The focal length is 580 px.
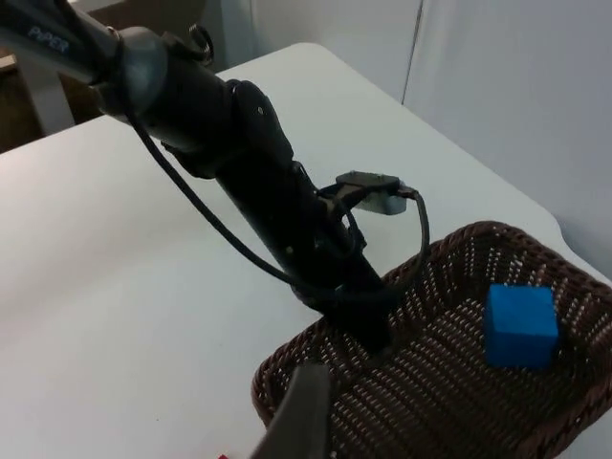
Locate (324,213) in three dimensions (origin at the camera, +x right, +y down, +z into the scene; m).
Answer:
(0.015, -0.024, 0.437)

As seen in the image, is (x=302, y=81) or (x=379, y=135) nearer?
(x=379, y=135)

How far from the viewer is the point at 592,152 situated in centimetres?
62.2

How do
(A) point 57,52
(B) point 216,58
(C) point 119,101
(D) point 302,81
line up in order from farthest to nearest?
(B) point 216,58 > (D) point 302,81 > (C) point 119,101 > (A) point 57,52

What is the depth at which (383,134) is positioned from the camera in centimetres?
79.4

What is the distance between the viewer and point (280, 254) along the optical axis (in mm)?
446

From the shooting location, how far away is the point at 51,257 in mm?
636

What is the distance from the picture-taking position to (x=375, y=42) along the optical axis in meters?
0.823

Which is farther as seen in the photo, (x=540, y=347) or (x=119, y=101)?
(x=540, y=347)

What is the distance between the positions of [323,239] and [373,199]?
0.068 meters

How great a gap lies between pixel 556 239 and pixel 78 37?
56.6cm

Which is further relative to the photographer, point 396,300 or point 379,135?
point 379,135

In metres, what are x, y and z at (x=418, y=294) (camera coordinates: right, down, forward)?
(0.108, 0.046, 0.555)

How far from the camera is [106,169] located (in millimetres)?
728

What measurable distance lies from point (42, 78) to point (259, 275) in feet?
2.378

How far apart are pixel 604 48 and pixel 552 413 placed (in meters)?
0.345

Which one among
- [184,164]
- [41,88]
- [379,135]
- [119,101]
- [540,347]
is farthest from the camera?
[41,88]

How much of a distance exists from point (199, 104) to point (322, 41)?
2.037 feet

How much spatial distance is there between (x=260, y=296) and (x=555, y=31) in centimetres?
40.3

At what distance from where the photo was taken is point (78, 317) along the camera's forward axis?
0.589m

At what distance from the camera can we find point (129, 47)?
32.6cm

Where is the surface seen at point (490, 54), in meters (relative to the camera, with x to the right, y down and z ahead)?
(0.210, -0.219, 0.669)

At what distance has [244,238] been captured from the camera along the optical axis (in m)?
0.665
